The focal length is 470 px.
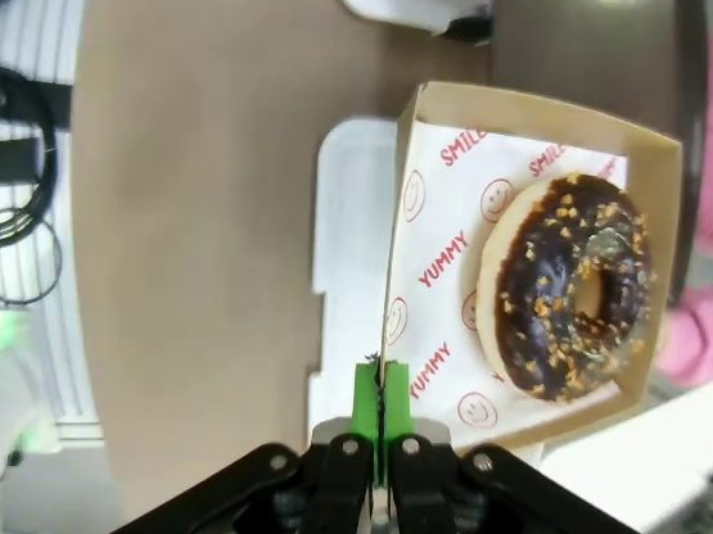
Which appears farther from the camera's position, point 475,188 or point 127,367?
point 127,367

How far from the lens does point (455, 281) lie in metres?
0.18

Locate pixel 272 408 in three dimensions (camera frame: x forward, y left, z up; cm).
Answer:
(54.0, 10.2, -17.1)

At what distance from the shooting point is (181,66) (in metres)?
0.40

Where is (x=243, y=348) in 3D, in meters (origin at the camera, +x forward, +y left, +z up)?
(0.506, 0.127, -0.091)

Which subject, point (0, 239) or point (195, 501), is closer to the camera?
point (195, 501)

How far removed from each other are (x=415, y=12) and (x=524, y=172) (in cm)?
33.9

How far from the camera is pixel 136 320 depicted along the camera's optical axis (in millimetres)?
455

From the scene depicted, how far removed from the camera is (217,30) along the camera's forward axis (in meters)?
0.40

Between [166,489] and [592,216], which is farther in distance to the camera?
[166,489]

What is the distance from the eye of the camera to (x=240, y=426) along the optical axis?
532mm

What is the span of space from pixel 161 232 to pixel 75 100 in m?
0.16

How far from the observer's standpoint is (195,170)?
1.430 ft

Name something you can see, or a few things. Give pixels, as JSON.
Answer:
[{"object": "cardboard box", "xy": [655, 194]}]

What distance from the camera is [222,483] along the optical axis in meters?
0.09

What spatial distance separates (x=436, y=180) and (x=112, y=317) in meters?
0.40

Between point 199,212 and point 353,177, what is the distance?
16.4 centimetres

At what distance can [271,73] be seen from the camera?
433 mm
